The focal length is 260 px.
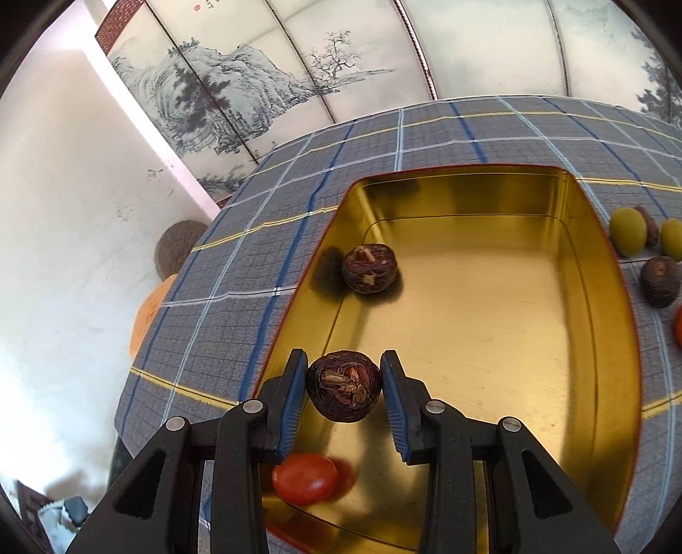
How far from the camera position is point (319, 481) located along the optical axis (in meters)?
0.102

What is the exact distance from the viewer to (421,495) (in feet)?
0.324

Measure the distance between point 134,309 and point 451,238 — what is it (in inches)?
61.77

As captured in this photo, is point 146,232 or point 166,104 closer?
point 166,104

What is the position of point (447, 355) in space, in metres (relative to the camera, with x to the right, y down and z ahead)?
(0.062, 0.039, 0.141)

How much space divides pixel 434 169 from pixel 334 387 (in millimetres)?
162

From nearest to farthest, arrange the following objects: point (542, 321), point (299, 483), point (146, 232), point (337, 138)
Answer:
point (299, 483) → point (542, 321) → point (337, 138) → point (146, 232)

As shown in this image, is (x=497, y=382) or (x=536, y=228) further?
(x=536, y=228)

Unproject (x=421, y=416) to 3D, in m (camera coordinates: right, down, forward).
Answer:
(0.025, 0.040, 0.072)

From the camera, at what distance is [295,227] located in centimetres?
29.0

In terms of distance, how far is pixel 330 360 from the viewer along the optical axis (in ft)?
0.364

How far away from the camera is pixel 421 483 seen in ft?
0.338

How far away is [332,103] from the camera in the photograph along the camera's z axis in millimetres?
897

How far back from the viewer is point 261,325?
0.217m

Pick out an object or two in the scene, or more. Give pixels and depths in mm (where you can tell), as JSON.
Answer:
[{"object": "red tomato", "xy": [305, 478], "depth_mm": 101}, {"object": "gold tin tray", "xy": [588, 384]}, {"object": "dark brown wrinkled fruit", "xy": [343, 392], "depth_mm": 102}]

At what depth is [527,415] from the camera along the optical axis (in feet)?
0.327

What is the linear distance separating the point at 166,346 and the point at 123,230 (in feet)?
4.384
